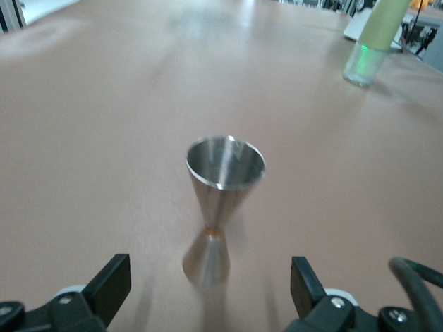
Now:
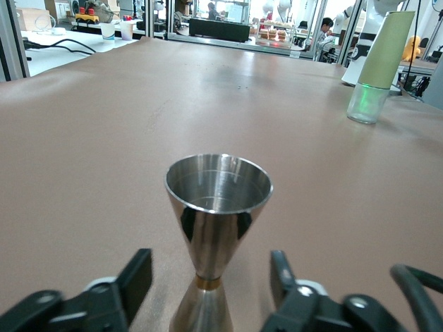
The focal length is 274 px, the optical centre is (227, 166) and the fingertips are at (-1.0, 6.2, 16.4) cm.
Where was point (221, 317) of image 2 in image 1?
[222, 256]
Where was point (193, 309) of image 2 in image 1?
[201, 250]
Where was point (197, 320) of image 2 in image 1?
[204, 258]
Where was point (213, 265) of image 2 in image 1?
[218, 220]
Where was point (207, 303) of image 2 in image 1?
[212, 245]
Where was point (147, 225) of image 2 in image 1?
[158, 183]
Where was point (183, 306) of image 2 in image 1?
[193, 248]
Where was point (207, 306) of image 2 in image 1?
[212, 248]
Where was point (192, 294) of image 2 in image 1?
[201, 239]
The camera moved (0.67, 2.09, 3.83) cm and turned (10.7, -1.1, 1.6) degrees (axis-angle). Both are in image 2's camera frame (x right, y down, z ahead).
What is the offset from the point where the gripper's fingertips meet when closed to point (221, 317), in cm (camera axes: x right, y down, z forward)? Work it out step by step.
Match in image 1: (222, 256)
Lens distortion: small
With the camera's turn undone = (222, 256) rotated by (-10.7, 1.1, -1.6) degrees = (231, 317)
Disparity in x = 231 - 221 = 10 px
Pixels from centre = 231 - 227 = 4 px
Depth = (focal length · move right - pixels from centre · move ahead) / disparity = (274 · 0.67 - 4 · 3.83) / 10 = (183.58 - 15.32) / 10 = 168.26 / 10 = 16.8 cm
Right of the camera = (x - centre x) · depth / focal length = (221 - 227) · 16.8 / 274 = -0.4 cm
Down from the camera = (y - centre y) · depth / focal length = (317 - 166) · 16.8 / 274 = 9.3 cm
Offset = (right, down, depth) - fingertips = (-0.4, 9.3, 16.8) - (-1.0, 6.2, 16.4) = (0.6, 3.1, 0.4) cm
Between the fingers? no
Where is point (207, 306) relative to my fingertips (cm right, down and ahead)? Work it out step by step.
Match in image 1: (212, 248)
Lens distortion: small
With the camera's turn undone = (212, 248) rotated by (-10.7, 1.1, -1.6) degrees = (220, 308)
Disparity in x = 220 - 207 = 13 px
Pixels from centre = 220 - 227 = -7 px
Depth = (focal length · move right - pixels from centre · move ahead) / disparity = (274 · 0.67 - (-7) · 3.83) / 13 = (183.58 - (-26.81)) / 13 = 210.39 / 13 = 16.2 cm
Right of the camera = (x - centre x) · depth / focal length = (207 - 227) · 16.2 / 274 = -1.2 cm
Down from the camera = (y - centre y) · depth / focal length = (306 - 166) · 16.2 / 274 = 8.3 cm
Offset = (right, down, depth) - fingertips = (-1.2, 8.3, 16.2) - (-1.0, 6.2, 16.4) = (-0.2, 2.1, -0.2) cm
Between the fingers? no
